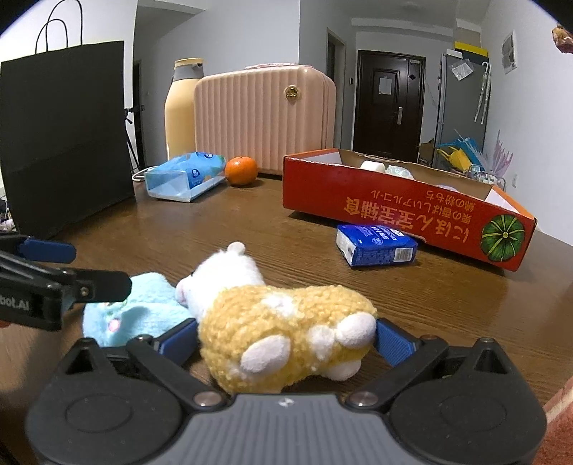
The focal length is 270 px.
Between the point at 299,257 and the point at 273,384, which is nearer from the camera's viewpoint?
the point at 273,384

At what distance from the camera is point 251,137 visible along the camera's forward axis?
500 millimetres

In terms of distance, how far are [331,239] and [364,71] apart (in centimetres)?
476.4

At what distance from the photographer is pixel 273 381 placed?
0.106 metres

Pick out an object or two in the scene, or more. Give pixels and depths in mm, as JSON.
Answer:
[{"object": "yellow plush", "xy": [286, 333], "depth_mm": 109}]

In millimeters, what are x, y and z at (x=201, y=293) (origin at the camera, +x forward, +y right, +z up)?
(148, -49, -21)

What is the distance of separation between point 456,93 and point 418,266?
113.65 inches

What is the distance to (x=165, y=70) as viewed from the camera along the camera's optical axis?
2.820m

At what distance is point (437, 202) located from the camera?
0.254 meters

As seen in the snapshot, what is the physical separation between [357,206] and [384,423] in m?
0.282

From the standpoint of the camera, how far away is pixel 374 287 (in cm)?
23.2

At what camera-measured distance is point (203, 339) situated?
0.369ft

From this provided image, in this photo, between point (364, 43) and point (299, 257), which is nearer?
point (299, 257)

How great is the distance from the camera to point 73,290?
9.7 cm

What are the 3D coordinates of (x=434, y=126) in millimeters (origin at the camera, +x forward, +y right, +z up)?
(3553, 2463, 2187)

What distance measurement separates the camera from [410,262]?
0.881 ft

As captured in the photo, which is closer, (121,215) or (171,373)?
(171,373)

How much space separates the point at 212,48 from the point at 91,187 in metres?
3.217
